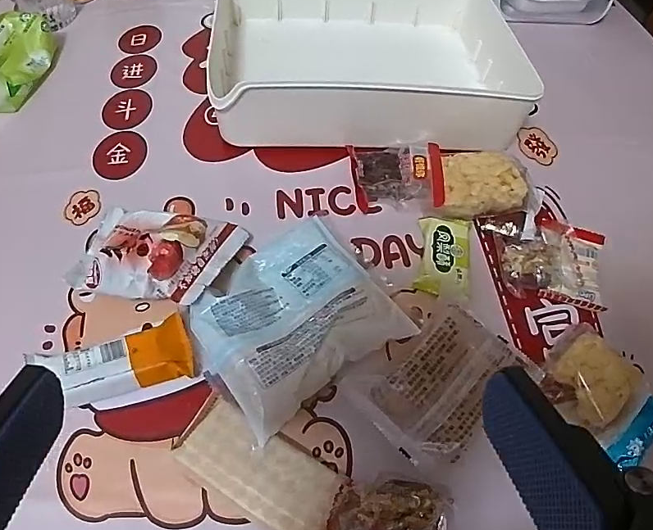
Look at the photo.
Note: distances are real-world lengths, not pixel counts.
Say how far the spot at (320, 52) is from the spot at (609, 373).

Straight line: 0.455 m.

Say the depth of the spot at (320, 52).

It's roughly 0.555 m from the lens.

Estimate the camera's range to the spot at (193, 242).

It's about 0.359 m away.

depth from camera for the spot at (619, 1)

2.328 m or so.

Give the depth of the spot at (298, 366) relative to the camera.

The depth is 0.323 m.

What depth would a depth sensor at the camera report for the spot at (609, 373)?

About 0.349 m from the camera.

